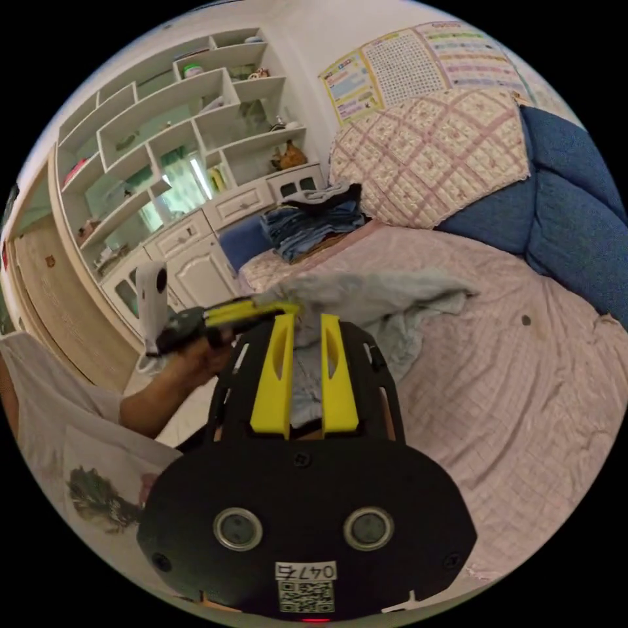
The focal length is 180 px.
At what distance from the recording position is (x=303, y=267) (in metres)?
1.006

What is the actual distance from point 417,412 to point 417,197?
1016mm

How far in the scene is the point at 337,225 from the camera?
1.120m

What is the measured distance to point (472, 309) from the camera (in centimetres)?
45.9

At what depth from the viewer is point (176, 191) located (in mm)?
1568

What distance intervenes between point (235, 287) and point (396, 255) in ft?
5.974

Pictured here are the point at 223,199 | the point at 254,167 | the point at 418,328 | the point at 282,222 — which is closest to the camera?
the point at 418,328

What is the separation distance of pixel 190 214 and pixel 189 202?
23.59 inches

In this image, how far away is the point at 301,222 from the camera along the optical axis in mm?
1062

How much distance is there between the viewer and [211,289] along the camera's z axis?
191.3 centimetres

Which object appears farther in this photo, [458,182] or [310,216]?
[310,216]

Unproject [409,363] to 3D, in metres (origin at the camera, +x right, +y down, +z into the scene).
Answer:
(0.232, 0.106, 0.427)

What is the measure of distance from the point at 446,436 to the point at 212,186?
2745mm

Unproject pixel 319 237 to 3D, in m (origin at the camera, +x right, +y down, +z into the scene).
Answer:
(0.017, -0.541, 1.134)

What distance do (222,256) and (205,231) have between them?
0.337 meters

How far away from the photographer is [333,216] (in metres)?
1.079

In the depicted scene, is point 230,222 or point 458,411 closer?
point 458,411

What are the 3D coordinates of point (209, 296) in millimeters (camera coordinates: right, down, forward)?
(-1250, -292, 1928)

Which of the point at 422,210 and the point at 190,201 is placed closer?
the point at 422,210

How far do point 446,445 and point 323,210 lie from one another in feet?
4.048

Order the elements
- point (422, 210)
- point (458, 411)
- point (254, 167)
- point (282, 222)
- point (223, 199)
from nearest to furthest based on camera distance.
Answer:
point (458, 411), point (422, 210), point (282, 222), point (223, 199), point (254, 167)

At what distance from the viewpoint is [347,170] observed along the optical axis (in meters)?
1.128

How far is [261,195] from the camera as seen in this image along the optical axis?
1638 mm
